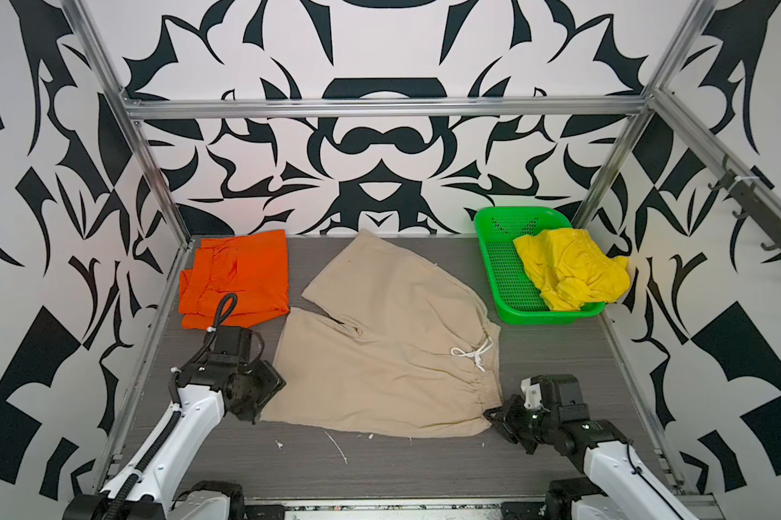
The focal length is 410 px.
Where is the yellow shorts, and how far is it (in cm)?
(571, 271), 100.5 cm
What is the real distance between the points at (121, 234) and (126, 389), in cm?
37.2
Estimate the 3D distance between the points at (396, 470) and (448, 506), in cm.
11.7
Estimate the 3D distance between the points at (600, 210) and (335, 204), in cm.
75.4
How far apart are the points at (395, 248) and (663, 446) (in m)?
0.798
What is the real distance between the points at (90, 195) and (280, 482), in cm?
71.6
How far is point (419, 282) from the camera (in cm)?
111.8
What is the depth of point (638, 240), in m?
1.003
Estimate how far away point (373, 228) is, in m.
1.275
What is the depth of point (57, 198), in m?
0.765
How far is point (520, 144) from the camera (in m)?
1.062
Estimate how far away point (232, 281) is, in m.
1.117
